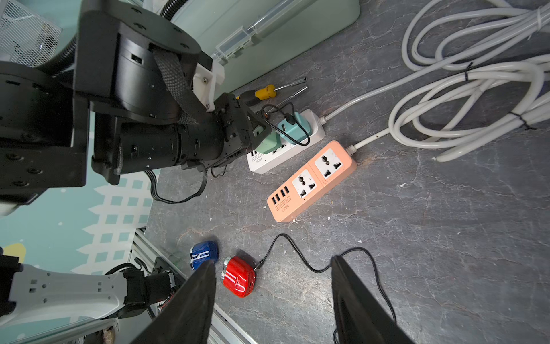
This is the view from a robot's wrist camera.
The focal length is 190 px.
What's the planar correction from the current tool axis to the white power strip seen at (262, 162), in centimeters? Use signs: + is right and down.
[-1.9, 7.5]

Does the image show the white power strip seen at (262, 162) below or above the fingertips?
Above.

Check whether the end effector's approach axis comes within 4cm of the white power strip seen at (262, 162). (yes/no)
No.

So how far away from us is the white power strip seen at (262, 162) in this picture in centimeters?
37.9

